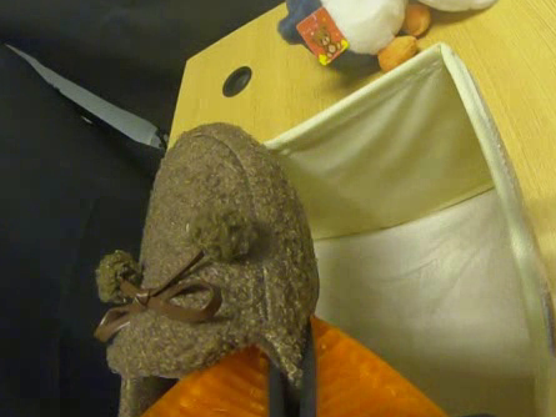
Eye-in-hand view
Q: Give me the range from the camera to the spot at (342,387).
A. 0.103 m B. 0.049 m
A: A
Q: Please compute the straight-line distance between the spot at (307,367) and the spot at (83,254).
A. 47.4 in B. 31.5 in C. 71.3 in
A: B
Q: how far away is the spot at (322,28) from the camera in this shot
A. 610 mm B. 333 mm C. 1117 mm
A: B
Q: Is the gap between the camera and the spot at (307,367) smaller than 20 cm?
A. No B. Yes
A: B
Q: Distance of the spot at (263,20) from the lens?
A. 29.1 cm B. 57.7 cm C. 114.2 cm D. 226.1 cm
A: B
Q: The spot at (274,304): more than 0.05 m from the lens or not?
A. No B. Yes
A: B
